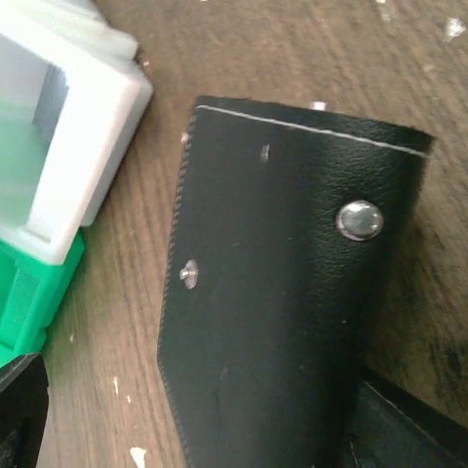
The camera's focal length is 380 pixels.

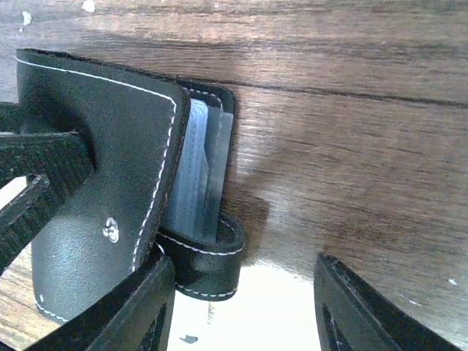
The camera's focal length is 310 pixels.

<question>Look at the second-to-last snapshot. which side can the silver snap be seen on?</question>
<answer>Right</answer>
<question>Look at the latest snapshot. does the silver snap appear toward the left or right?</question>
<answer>Left</answer>
